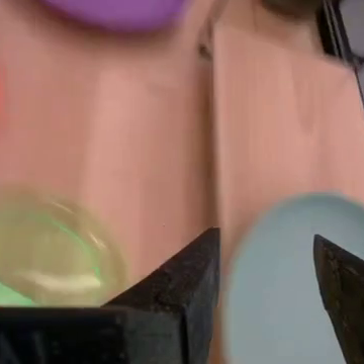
Question: Do you know how far the fingertips are from the teal plate located at x=331, y=219? Report lengths in cm. Tell me briefly.
Answer: My estimate: 18.3 centimetres.

